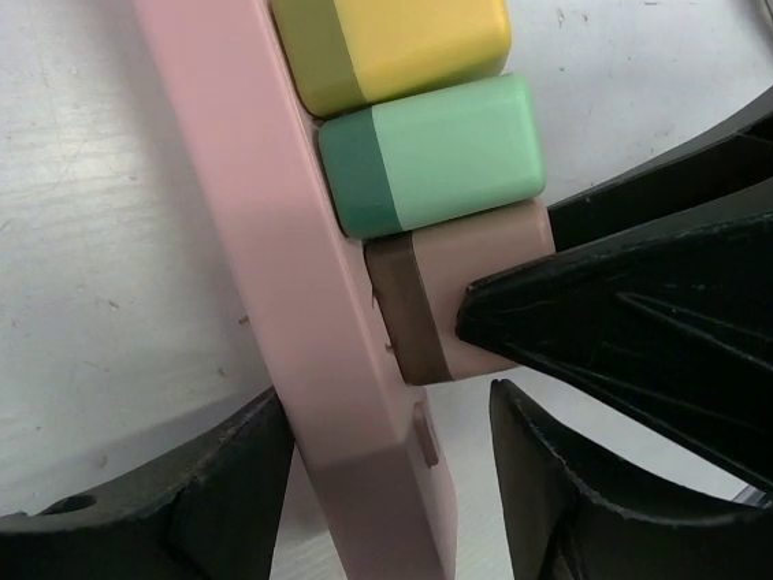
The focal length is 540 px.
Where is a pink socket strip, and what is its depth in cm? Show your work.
Pixel: (371, 453)
Endpoints: (241, 296), (361, 250)
Size in pixels = sqrt((361 - 241)**2 + (296 - 250)**2) = 129 px
True size ~ 2.9 cm
Depth = focal length * true size / size in pixels = 540 * 2.9 / 129 = 12.1 cm
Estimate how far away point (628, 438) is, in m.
0.250
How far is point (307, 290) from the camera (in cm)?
11.7
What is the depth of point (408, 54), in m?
0.104
